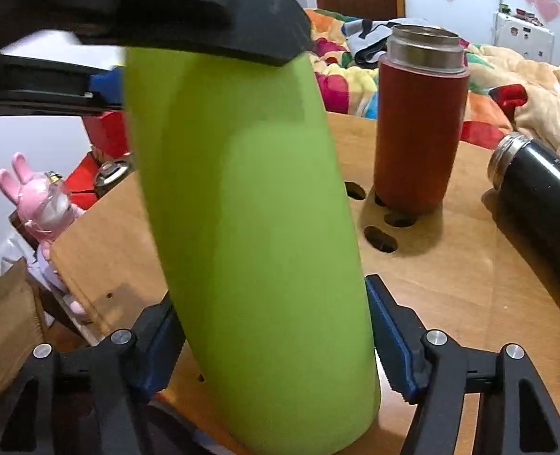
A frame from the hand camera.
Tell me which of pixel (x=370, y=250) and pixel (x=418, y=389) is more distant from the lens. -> pixel (x=370, y=250)
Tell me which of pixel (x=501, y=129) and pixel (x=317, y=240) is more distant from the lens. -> pixel (x=501, y=129)
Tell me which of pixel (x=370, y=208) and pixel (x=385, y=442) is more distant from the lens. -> pixel (x=370, y=208)
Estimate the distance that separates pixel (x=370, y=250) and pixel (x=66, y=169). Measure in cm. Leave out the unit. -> 131.2
